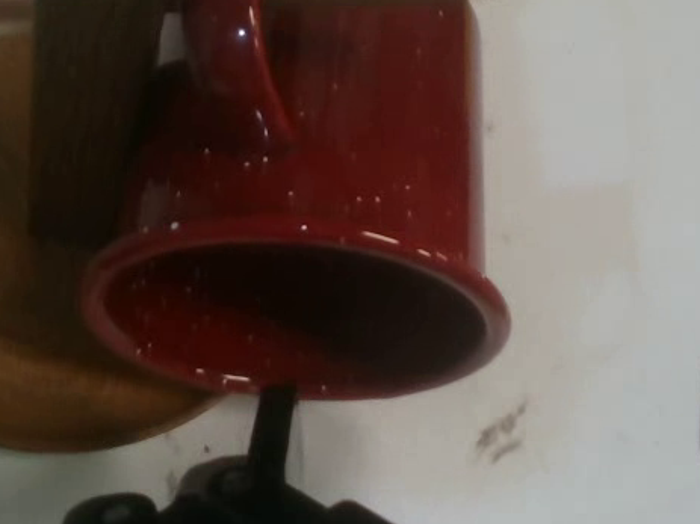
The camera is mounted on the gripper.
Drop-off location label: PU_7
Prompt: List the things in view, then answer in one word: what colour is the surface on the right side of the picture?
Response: White

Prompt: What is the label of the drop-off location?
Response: PU_7

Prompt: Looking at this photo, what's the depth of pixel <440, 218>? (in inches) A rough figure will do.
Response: 7 inches

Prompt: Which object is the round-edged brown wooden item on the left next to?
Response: The brown wooden item is next to the red mug.

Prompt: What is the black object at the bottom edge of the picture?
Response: It looks like part of the robot's gripper.

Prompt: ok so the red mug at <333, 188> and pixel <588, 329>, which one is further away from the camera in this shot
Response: Pixel <588, 329>

